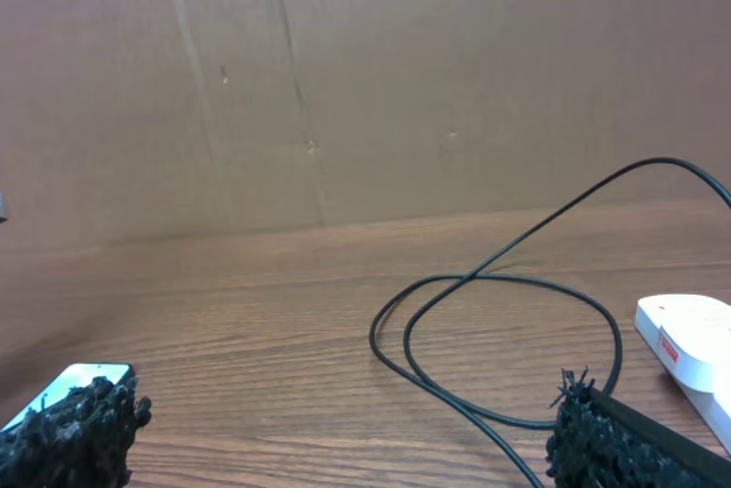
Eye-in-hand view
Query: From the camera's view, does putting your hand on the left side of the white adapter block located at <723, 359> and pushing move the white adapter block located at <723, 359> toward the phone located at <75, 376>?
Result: No.
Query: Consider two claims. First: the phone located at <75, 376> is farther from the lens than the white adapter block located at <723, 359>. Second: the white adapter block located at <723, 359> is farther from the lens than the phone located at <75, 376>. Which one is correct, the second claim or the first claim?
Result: The first claim.
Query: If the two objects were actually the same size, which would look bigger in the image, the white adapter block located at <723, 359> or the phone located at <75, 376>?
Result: The white adapter block.
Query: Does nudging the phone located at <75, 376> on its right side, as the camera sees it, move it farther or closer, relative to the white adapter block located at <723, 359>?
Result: Farther.
